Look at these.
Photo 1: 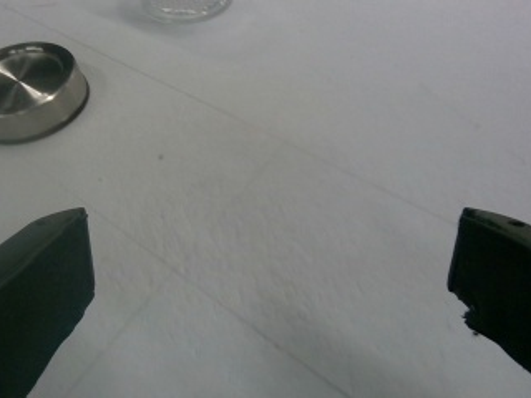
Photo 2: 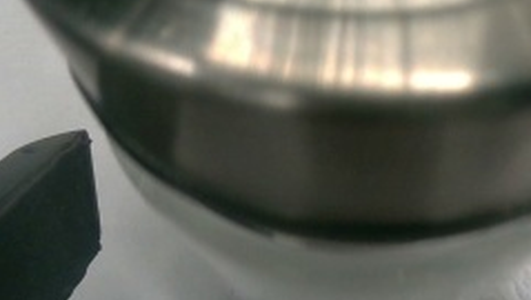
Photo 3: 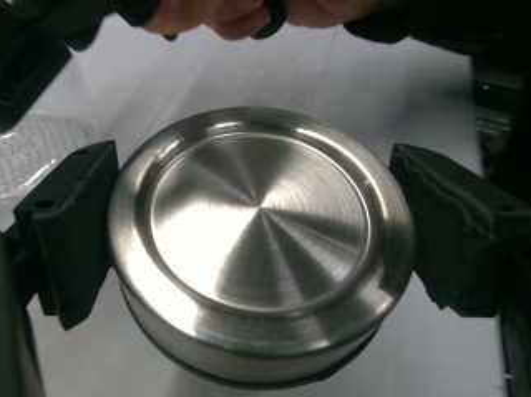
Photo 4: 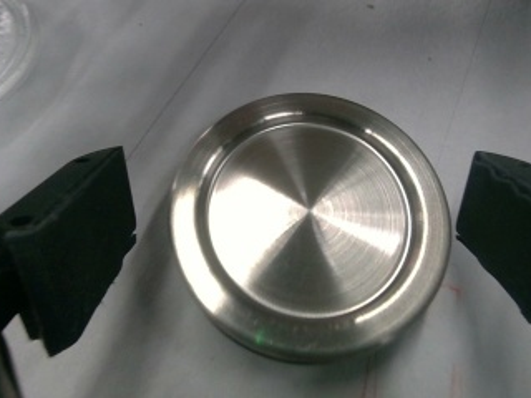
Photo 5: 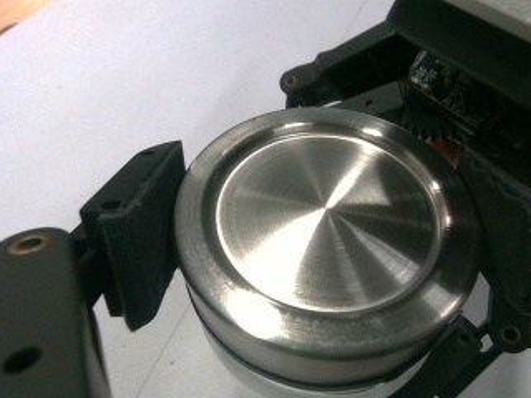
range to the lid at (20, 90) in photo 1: 198mm
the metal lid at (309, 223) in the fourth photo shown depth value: 91mm
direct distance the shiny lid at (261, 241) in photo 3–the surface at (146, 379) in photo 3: 101mm
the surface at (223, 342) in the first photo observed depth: 142mm
